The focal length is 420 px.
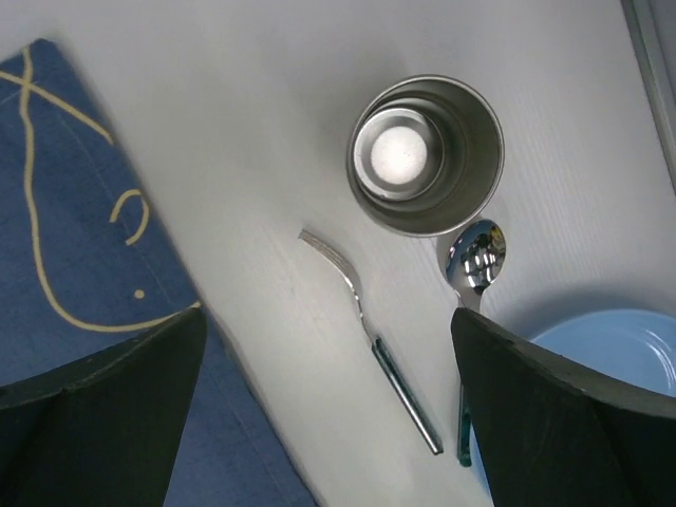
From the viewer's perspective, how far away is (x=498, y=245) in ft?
0.890

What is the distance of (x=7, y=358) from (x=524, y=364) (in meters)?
0.364

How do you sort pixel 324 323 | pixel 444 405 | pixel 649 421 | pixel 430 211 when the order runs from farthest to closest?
pixel 444 405
pixel 324 323
pixel 430 211
pixel 649 421

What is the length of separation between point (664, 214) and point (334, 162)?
0.239m

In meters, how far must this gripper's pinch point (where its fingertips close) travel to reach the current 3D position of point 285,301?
0.156

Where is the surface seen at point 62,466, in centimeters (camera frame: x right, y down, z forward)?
(-4.8, 3.6, 7.1)

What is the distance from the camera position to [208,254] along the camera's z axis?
0.948 feet

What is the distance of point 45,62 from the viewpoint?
9.81 inches

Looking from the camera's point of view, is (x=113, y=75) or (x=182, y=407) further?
(x=113, y=75)

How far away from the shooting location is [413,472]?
0.349m

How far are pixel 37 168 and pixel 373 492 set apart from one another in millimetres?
357

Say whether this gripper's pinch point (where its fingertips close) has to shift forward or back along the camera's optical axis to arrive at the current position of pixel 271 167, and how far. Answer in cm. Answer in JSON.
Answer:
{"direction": "forward", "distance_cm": 12.5}

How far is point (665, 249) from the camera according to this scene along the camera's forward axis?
0.983 feet

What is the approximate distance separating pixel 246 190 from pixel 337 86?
90 mm

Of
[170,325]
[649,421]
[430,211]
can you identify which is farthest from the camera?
[430,211]

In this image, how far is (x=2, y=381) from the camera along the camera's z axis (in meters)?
0.312

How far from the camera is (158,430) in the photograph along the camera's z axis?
10.9 cm

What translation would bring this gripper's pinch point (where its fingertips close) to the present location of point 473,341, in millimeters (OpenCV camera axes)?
(45, 6, -23)

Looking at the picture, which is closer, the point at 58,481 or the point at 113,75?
the point at 58,481

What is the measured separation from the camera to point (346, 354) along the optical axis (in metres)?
0.315

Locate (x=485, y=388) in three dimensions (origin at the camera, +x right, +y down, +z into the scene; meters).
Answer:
(0.042, 0.037, 0.116)

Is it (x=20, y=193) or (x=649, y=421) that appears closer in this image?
(x=649, y=421)

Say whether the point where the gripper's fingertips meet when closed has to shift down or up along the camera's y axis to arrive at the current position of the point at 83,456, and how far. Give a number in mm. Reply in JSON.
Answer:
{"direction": "down", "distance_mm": 17}

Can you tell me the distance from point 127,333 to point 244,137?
6.57 inches

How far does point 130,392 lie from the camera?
0.094 meters

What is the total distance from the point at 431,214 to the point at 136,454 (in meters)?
0.185

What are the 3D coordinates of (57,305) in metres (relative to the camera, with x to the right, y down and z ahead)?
(-0.203, 0.035, 0.296)
